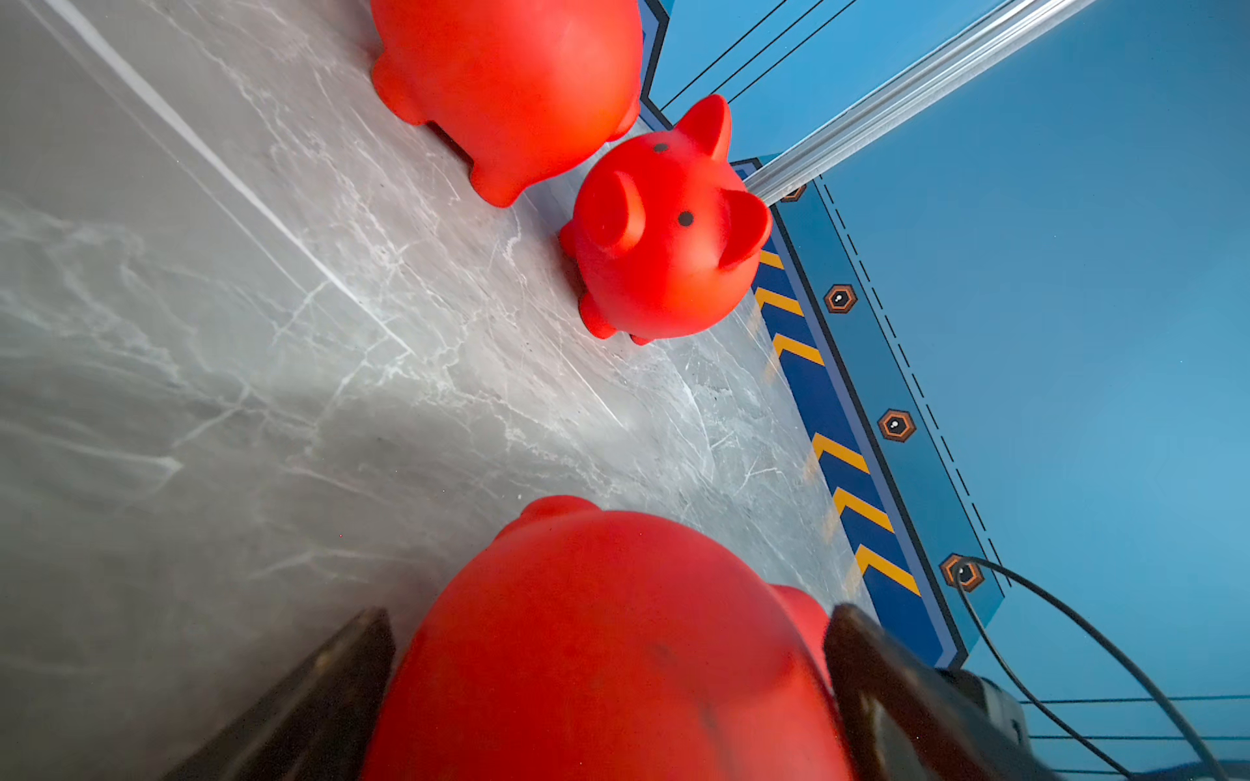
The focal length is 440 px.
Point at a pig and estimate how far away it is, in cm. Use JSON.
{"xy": [666, 232], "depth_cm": 20.3}
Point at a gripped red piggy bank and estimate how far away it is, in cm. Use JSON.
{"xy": [523, 74], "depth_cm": 16.7}
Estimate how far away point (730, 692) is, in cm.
6.8
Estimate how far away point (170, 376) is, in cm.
9.6
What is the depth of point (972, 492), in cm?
59.1
